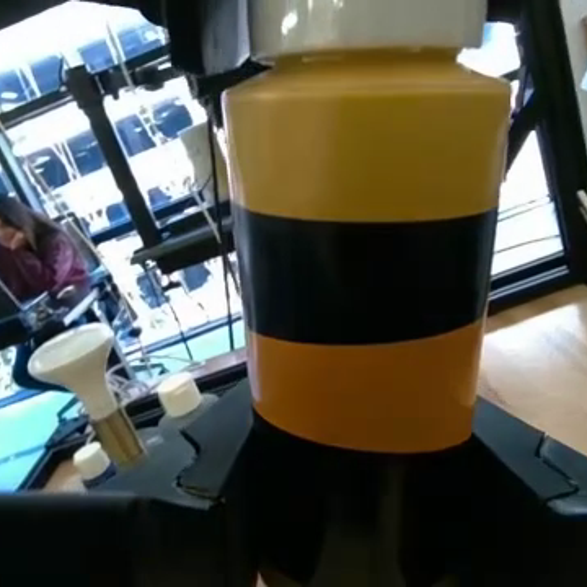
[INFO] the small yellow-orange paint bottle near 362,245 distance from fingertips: 5.5 centimetres.
